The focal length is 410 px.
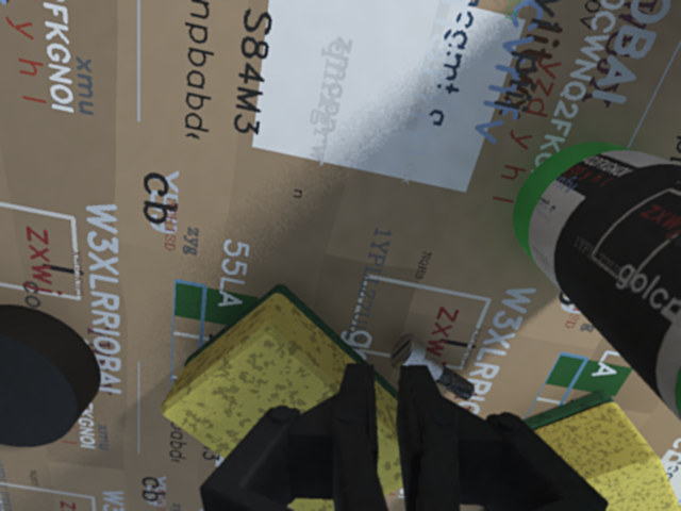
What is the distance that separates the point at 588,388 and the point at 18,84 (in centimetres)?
24.3

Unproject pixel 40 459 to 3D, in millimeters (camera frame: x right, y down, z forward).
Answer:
(-149, 102, 206)

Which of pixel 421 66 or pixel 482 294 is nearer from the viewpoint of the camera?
pixel 421 66

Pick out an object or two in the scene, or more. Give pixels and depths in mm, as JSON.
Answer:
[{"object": "bolt", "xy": [416, 355], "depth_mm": 157}, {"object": "cap", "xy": [42, 377], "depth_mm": 160}, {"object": "sponge", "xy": [269, 374], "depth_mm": 140}]

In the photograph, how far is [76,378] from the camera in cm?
16.5

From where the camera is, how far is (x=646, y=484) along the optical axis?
15.1cm

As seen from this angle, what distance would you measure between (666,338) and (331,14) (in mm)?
116

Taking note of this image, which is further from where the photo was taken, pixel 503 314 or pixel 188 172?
pixel 503 314

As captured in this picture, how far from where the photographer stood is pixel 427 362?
16.2cm

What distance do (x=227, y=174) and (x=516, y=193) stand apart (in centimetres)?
10.1

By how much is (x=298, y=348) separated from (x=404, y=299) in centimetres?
4.8

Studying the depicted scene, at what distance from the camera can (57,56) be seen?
12.8 cm

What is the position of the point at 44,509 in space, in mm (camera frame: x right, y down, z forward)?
(-160, 137, 223)

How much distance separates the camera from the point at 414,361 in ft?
0.514

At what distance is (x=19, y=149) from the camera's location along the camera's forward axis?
0.141 meters

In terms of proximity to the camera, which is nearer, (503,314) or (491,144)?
(491,144)

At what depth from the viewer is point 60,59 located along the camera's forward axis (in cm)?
12.9

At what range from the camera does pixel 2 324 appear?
0.156 m
